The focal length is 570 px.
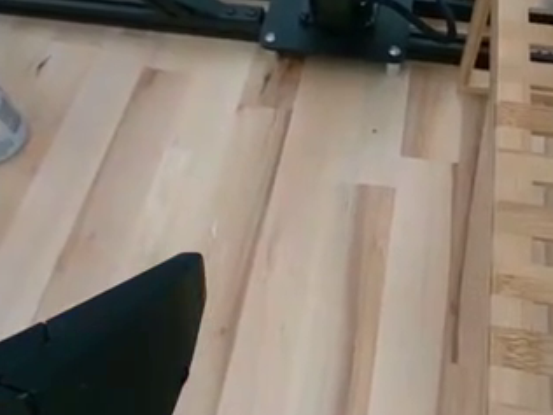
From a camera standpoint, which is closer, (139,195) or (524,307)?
(524,307)

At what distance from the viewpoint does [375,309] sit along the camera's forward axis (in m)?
0.386

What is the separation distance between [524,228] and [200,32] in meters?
0.376

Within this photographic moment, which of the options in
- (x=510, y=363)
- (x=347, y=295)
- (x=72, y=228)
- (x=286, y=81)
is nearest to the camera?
(x=510, y=363)

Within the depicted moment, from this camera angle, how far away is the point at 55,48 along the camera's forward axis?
0.530 meters

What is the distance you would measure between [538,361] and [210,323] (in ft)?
0.787

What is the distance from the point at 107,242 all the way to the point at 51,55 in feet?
0.665

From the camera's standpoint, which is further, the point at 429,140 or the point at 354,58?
the point at 354,58

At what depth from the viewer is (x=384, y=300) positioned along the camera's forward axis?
388 mm

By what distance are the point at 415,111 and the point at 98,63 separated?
28.1 cm

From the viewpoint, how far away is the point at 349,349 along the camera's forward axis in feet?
1.233

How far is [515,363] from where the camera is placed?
0.202 m

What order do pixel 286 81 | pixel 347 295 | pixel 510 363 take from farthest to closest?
pixel 286 81
pixel 347 295
pixel 510 363

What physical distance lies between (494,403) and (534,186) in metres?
0.096

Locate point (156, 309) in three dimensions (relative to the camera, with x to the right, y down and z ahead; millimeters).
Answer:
(-18, 15, 90)

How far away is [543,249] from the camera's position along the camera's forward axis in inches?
8.92

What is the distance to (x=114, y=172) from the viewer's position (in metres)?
0.461

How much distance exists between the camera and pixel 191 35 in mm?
523

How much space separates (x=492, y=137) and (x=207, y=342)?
0.763ft

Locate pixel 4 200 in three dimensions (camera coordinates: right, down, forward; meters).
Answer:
(-0.203, -0.006, 0.458)

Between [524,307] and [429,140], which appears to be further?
[429,140]

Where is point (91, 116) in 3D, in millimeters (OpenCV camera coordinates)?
(-151, -76, 489)

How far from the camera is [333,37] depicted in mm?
472
